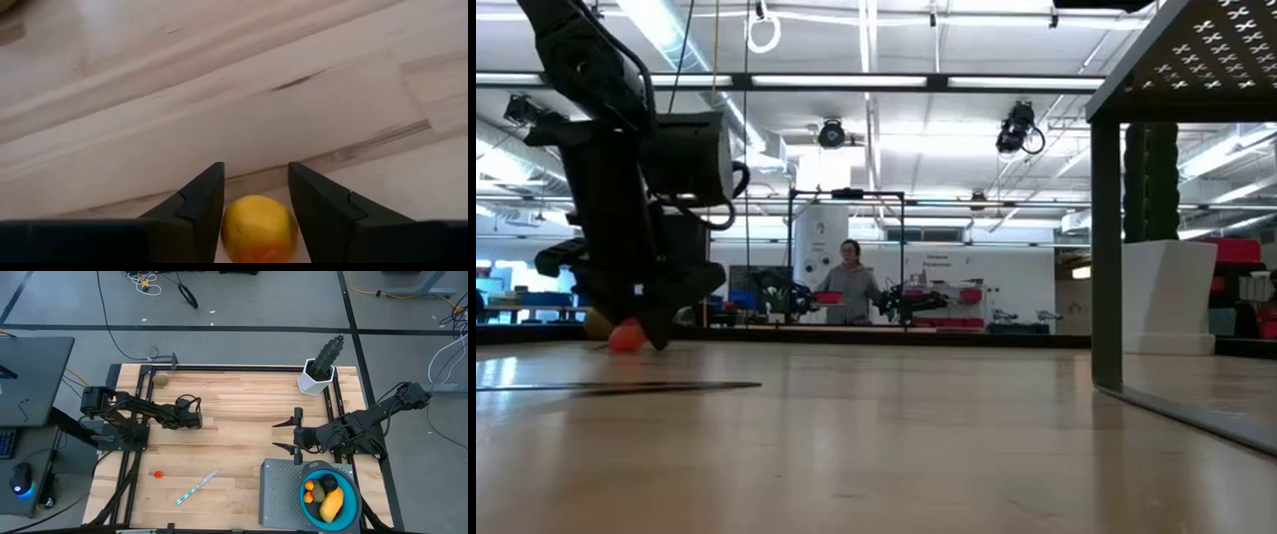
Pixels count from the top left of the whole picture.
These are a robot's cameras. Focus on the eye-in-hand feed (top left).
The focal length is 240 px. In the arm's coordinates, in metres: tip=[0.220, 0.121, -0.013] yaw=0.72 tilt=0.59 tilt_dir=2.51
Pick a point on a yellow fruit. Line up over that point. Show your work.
Yellow fruit: at (259, 228)
Spot straight below the gripper: (258, 175)
Offset right in the picture ≈ 0.002 m
Offset up in the picture ≈ -0.020 m
Picture right, in the arm's axes = (cos(yaw), sin(yaw)) = (cos(0.72), sin(0.72)) = (0.752, 0.659)
Picture up, in the arm's axes = (-sin(yaw), cos(yaw)) = (-0.659, 0.752)
Move = offset right × picture right + offset up × picture up = 0.002 × (0.752, 0.659) + (-0.020) × (-0.659, 0.752) = (0.015, -0.014) m
Target = tip + move = (0.220, 0.121) + (0.015, -0.014) = (0.235, 0.107) m
Length of the move = √(0.015² + (-0.014)²) = 0.021 m
Already lined up (within 0.02 m)? 0.021 ≥ 0.02, so no
